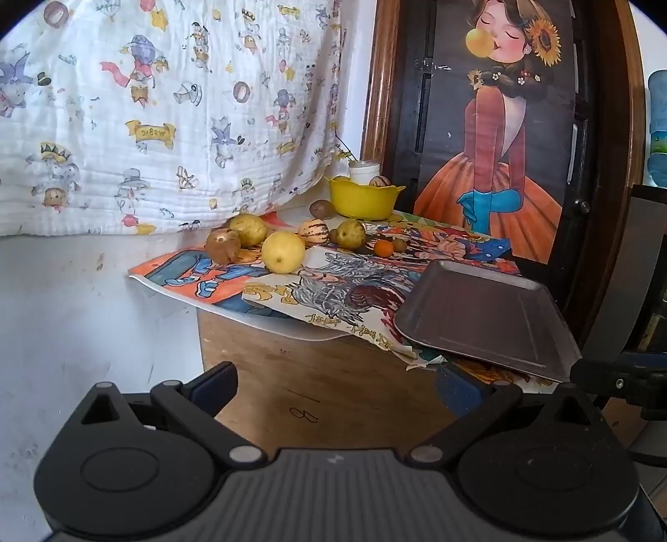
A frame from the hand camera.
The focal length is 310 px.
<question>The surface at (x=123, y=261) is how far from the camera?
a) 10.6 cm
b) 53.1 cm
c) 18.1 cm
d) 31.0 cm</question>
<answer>d) 31.0 cm</answer>
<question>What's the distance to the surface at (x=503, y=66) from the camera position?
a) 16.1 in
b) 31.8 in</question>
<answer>b) 31.8 in</answer>
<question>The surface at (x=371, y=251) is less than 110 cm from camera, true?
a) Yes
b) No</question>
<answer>a) Yes</answer>
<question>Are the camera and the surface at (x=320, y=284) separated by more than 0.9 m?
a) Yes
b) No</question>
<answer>b) No</answer>
